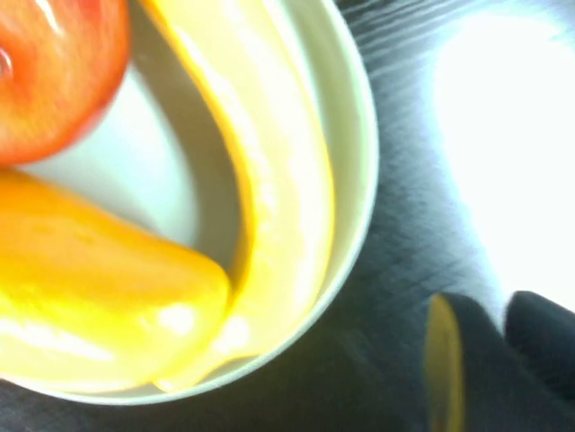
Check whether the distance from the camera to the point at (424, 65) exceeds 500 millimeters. no
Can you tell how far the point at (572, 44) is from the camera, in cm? 20.3 centimeters.
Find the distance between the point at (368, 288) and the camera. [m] 0.220 meters from the camera.
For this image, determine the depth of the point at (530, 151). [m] Roughly 0.211 meters from the viewpoint.
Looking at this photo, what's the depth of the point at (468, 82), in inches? Looks like 8.0 inches.
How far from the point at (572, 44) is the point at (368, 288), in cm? 11.9 centimeters or so.
